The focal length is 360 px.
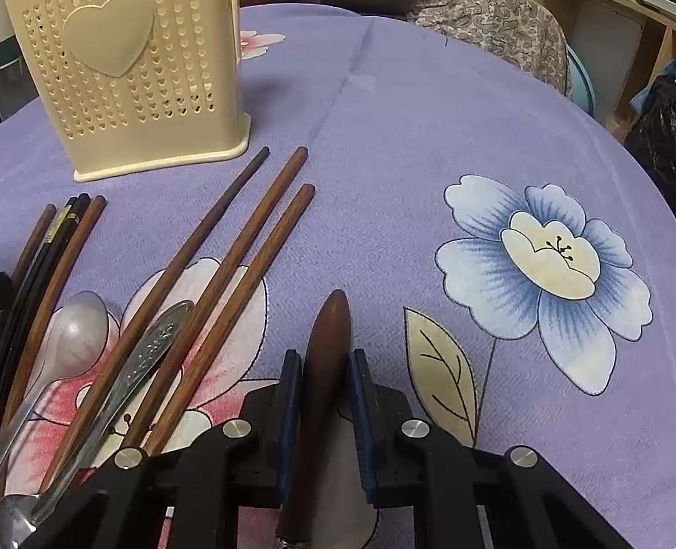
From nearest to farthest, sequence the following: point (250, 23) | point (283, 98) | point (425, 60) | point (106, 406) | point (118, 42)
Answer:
point (106, 406) → point (118, 42) → point (283, 98) → point (425, 60) → point (250, 23)

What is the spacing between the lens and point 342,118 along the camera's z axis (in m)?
0.246

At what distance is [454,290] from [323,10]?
0.543 meters

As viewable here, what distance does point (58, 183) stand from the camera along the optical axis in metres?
0.201

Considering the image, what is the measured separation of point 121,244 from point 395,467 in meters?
0.171

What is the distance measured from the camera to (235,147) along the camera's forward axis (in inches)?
8.41

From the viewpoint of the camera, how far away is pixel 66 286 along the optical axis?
147 mm

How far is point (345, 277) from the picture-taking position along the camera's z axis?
0.519 ft

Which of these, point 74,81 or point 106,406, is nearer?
point 106,406

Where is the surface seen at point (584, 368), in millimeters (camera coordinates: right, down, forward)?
(112, 42, 131)

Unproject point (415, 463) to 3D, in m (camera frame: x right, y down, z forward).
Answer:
(0.017, 0.042, 0.070)

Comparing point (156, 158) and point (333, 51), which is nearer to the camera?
point (156, 158)

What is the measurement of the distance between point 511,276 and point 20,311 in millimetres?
253

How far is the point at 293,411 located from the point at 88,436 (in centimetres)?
9.1

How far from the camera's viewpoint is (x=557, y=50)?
0.575 m

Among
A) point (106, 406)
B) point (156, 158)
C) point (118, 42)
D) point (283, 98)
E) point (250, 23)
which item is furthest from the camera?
point (250, 23)

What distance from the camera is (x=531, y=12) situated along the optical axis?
52.4cm

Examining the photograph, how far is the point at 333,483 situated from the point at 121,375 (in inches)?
3.61

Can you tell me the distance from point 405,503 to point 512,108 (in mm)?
334

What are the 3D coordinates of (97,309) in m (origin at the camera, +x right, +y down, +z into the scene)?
(-0.110, 0.017, 0.138)

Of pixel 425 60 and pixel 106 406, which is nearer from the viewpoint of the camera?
pixel 106 406

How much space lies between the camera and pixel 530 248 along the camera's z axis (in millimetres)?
174

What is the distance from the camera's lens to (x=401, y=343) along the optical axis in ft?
0.457
